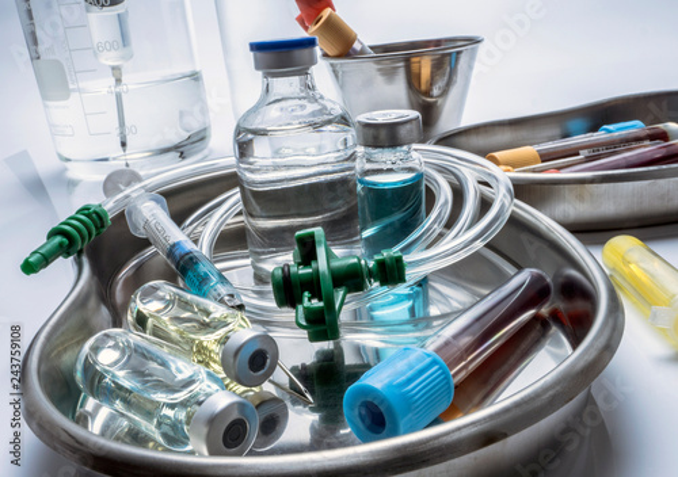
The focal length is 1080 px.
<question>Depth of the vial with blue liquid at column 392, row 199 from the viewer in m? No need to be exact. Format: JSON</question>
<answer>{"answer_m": 0.36}</answer>
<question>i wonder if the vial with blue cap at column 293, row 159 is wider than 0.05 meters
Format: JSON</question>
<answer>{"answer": false}</answer>
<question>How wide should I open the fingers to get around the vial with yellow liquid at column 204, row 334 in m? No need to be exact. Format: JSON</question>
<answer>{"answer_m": 0.02}</answer>
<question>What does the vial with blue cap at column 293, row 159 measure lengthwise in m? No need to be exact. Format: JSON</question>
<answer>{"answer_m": 0.07}</answer>
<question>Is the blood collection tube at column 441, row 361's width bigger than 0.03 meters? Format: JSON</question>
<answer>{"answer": false}</answer>
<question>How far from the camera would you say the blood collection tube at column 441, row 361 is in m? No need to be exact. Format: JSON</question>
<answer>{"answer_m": 0.28}</answer>
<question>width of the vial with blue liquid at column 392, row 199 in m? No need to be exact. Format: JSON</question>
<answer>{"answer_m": 0.02}</answer>
